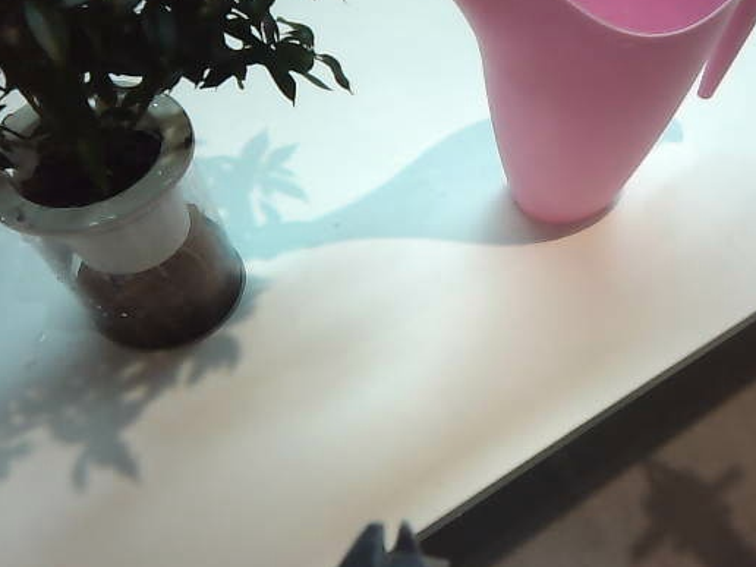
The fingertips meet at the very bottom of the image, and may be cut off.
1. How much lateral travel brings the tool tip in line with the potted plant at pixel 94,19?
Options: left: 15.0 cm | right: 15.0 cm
left: 15.0 cm
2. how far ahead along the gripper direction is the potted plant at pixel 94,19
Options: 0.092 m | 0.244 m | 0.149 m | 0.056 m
0.244 m
